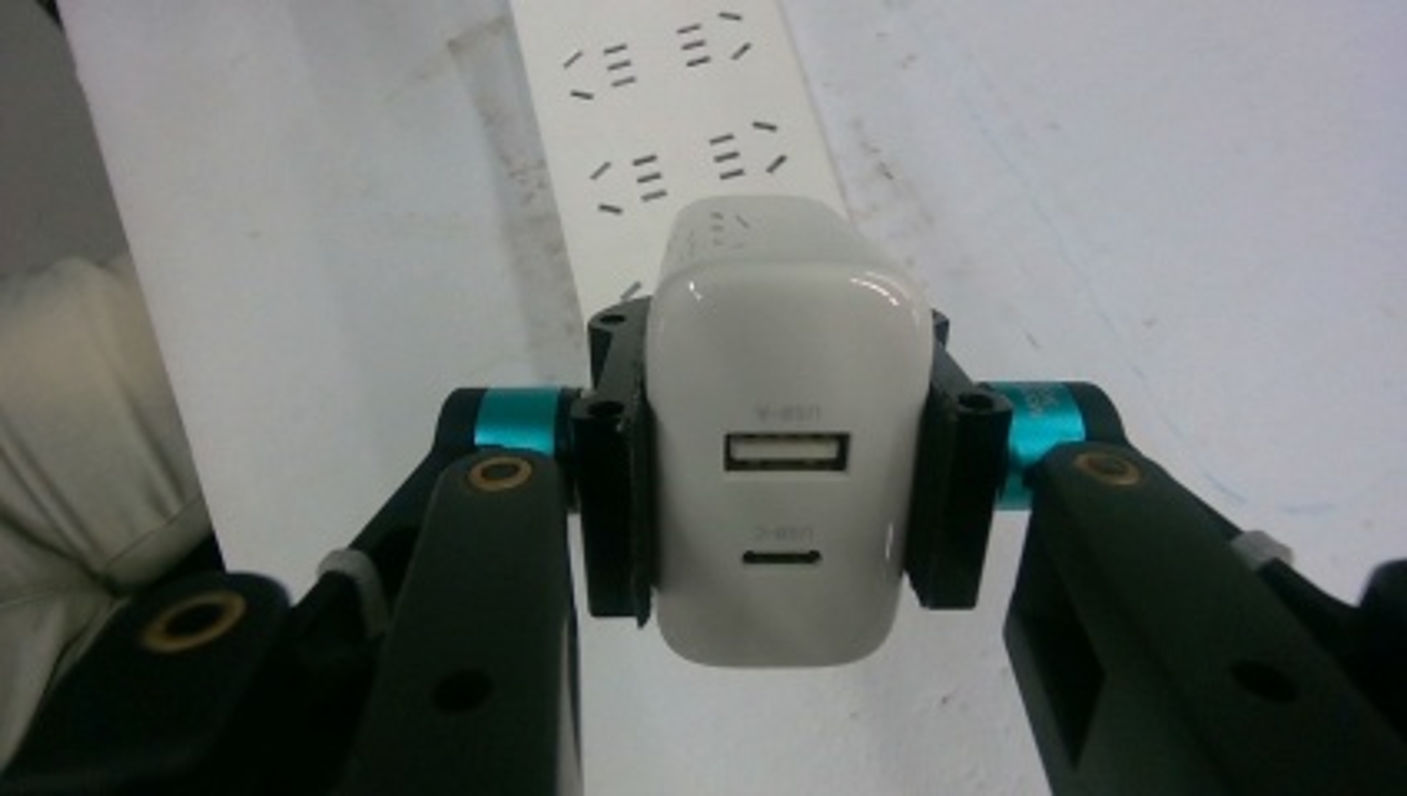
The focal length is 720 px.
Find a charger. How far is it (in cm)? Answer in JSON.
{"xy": [788, 339], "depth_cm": 8.4}
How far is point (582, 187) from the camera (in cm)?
22.8
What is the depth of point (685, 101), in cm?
23.1
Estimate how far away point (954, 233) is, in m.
0.248
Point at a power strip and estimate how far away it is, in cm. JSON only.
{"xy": [675, 117], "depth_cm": 23.0}
